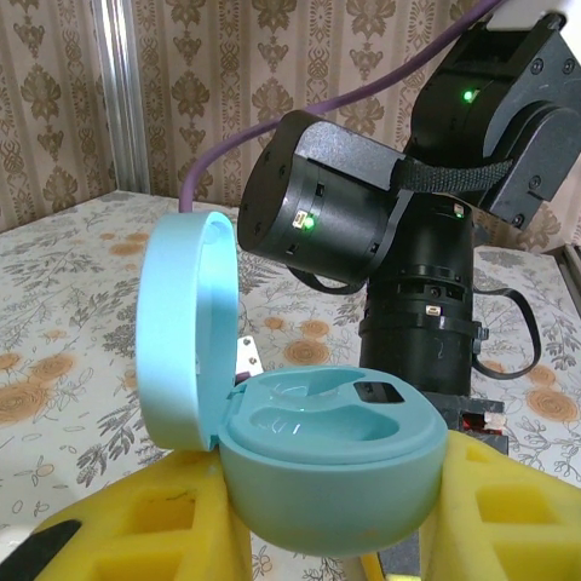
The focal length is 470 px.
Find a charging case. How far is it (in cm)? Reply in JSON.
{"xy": [333, 450], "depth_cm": 6.6}
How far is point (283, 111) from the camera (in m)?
0.73
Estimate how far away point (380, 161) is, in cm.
20.8
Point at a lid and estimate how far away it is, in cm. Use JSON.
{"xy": [188, 285], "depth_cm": 6.2}
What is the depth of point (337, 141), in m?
0.20
